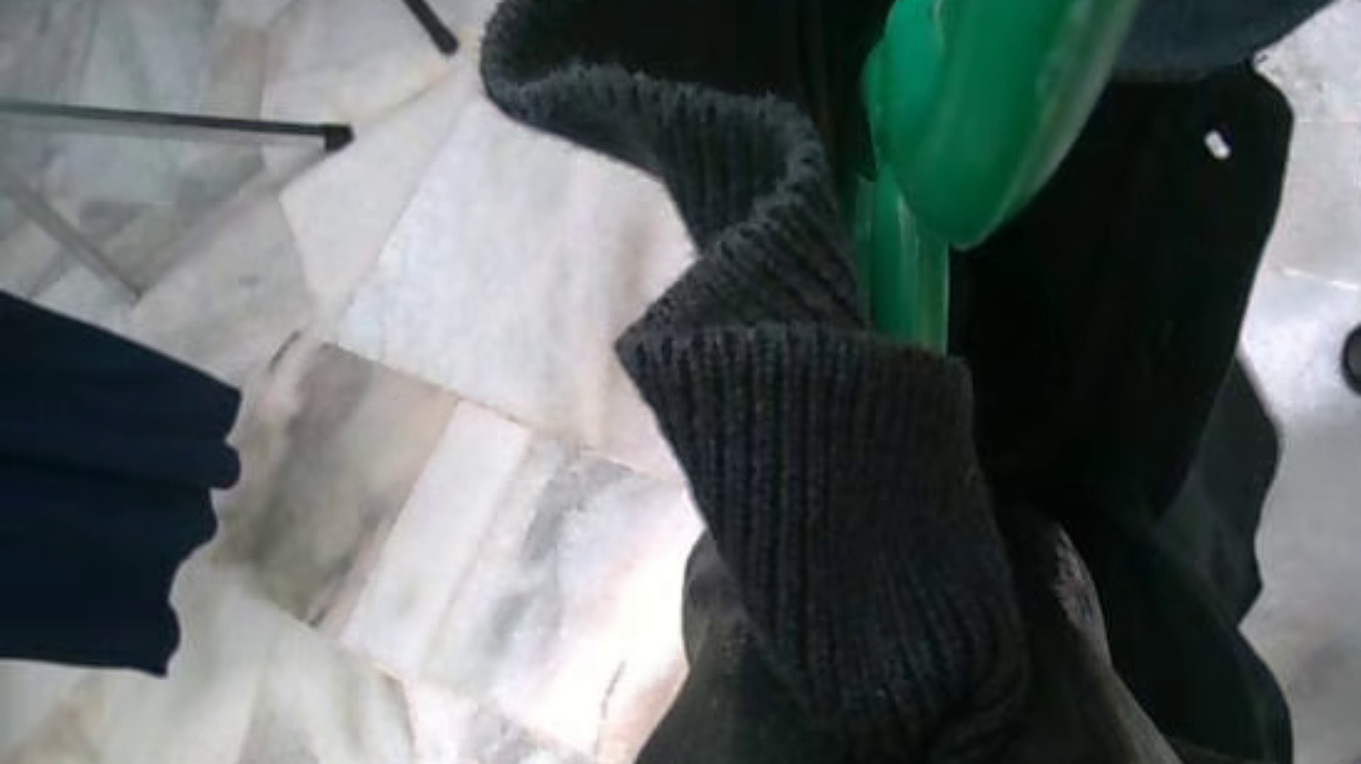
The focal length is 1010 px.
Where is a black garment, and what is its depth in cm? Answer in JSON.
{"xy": [113, 431], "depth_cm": 87.7}
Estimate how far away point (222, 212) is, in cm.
119.5
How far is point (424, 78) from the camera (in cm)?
107.7
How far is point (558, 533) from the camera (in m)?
0.939
